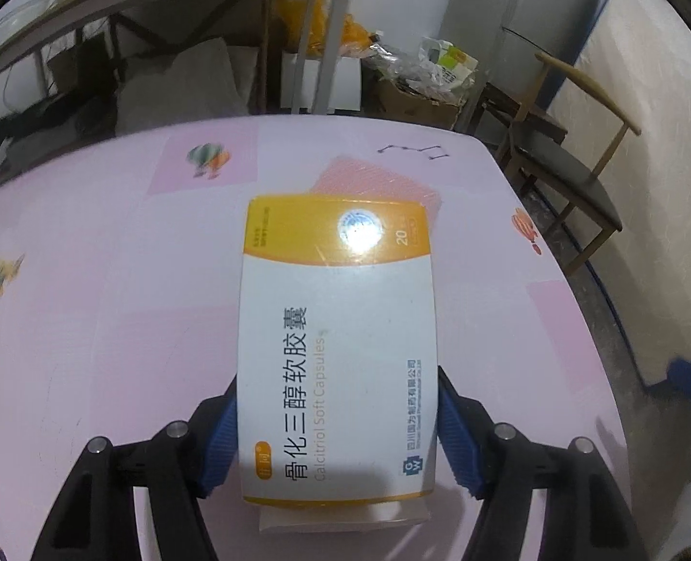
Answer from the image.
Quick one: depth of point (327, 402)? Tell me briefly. In camera coordinates, point (327, 402) has a depth of 9.1 cm.
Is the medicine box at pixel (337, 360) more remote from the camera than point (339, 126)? No.
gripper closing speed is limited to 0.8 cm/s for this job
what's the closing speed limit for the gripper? the gripper's closing speed is limited to 0.8 cm/s.
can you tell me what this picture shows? a black gripper is holding a white and yellow box of calcitriol soft capsules over a pink and white patterned table, with a wooden chair and some clutter in the background.
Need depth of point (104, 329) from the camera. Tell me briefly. The scene depth at point (104, 329) is 12.5 cm.
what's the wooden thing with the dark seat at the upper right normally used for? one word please sitting
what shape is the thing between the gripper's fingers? it's a rectangular box.
